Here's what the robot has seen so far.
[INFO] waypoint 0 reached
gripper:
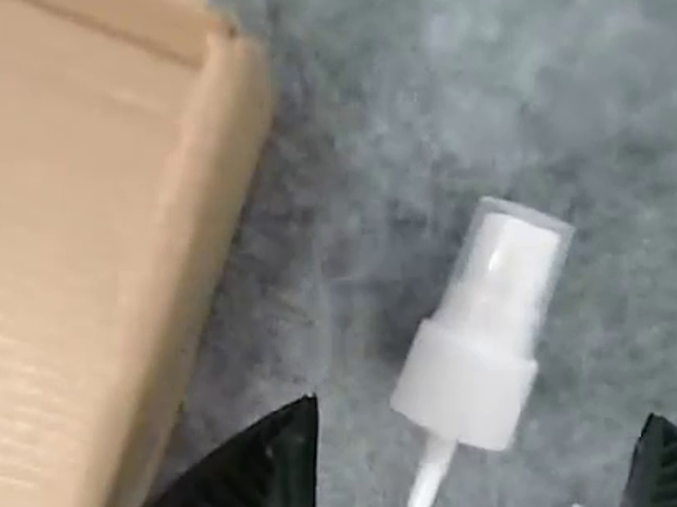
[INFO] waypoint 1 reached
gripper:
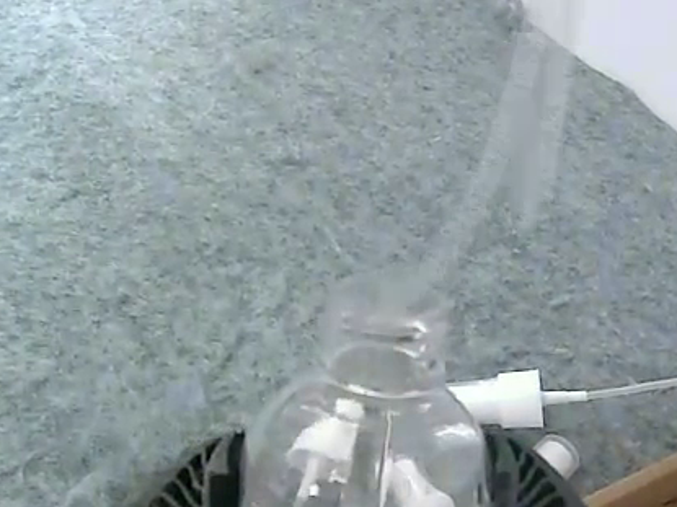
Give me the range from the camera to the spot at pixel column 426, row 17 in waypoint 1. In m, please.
0.465

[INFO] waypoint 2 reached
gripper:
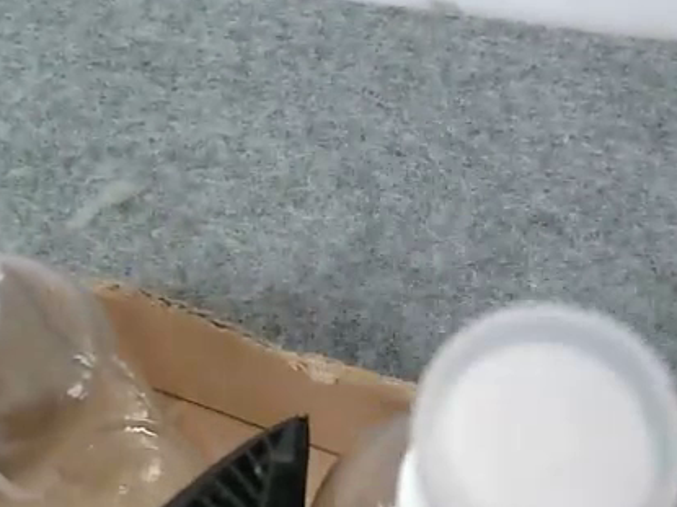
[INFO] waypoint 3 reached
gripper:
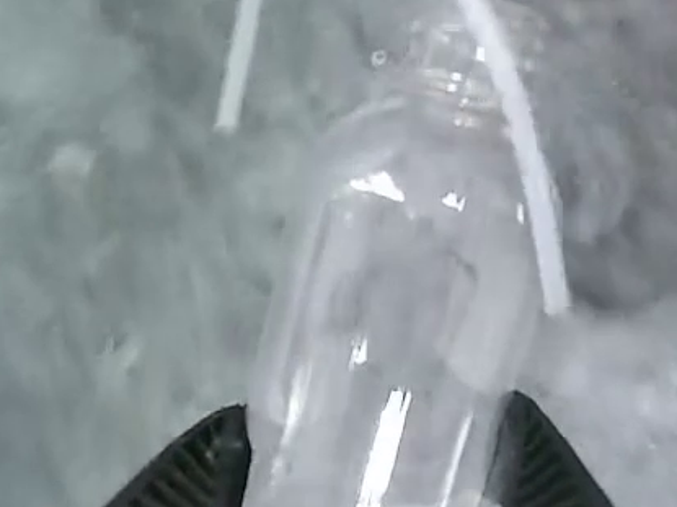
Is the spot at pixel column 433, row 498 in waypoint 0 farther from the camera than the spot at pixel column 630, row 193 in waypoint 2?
no

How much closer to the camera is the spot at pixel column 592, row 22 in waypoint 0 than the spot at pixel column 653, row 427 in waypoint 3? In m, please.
0.023

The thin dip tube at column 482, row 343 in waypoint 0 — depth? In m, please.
0.135

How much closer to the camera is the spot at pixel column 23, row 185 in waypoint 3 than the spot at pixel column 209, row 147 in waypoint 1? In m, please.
0.206

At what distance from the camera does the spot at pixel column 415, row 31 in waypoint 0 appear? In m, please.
0.141

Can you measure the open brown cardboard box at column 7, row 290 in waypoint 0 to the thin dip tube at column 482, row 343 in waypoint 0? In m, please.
0.092

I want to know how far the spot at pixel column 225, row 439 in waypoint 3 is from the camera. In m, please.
0.119

